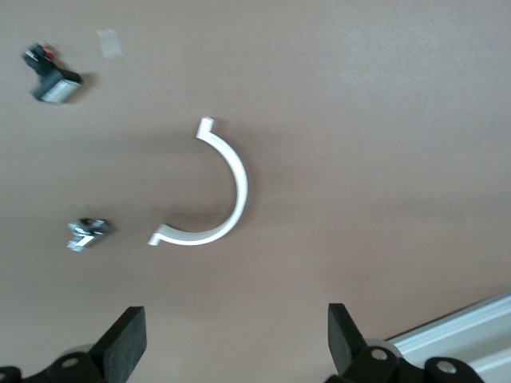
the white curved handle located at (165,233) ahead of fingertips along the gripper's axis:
267 millimetres.
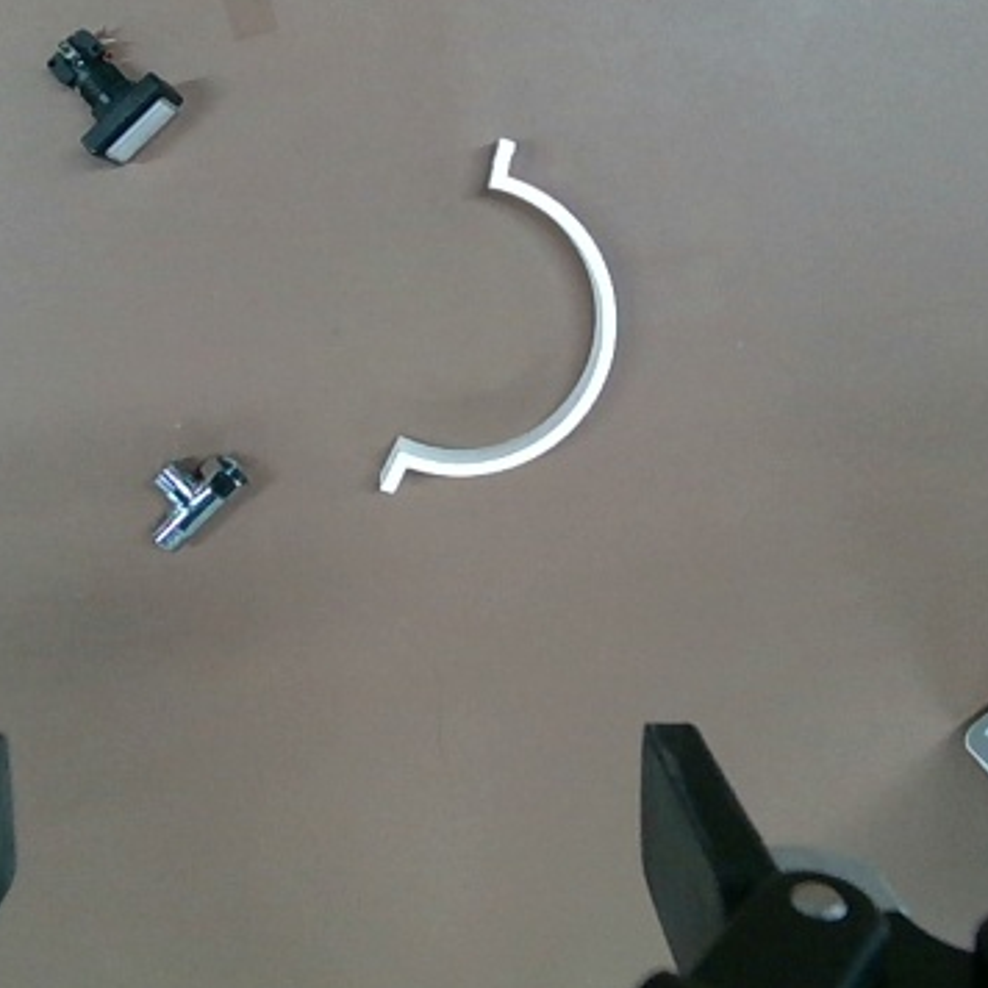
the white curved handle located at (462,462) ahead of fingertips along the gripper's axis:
406 millimetres.
